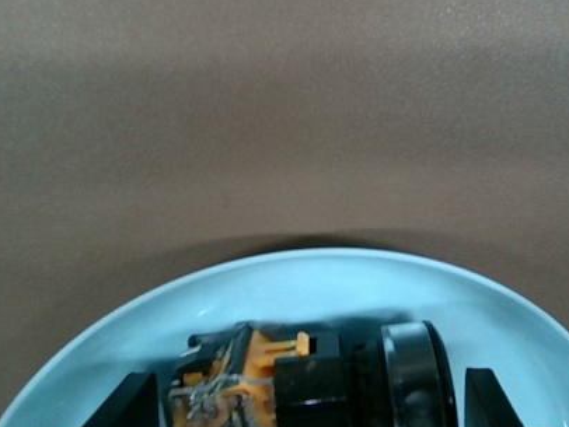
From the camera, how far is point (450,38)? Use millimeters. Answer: 135 millimeters
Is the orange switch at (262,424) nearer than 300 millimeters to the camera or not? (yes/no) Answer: yes
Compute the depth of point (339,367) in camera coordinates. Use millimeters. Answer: 134 millimeters
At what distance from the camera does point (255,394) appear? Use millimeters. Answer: 131 millimeters
